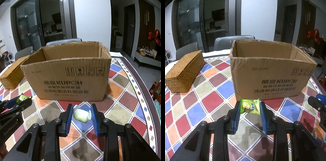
Checking: how far is the open cardboard box at x=271, y=79 from my camera right now?
1) 2 cm
2) 9 cm
3) 17 cm
4) 5 cm
3) 17 cm
From where this photo was taken, how far away is the green snack packet at x=249, y=106?
1) 11 cm
2) 20 cm
1) 11 cm
depth from camera for the coloured diamond-pattern cloth at x=211, y=101
1) 13 cm
2) 41 cm
3) 8 cm
4) 23 cm
4) 23 cm
is the spot at x=302, y=94 further away than 20 cm from cam
1) No
2) Yes
2) Yes
How much distance separates the camera from the spot at x=229, y=76?
1) 9 cm
2) 22 cm
3) 33 cm
4) 14 cm
3) 33 cm
is the spot at x=303, y=45 more distant from the lens than the spot at x=268, y=124
1) No
2) Yes
2) Yes
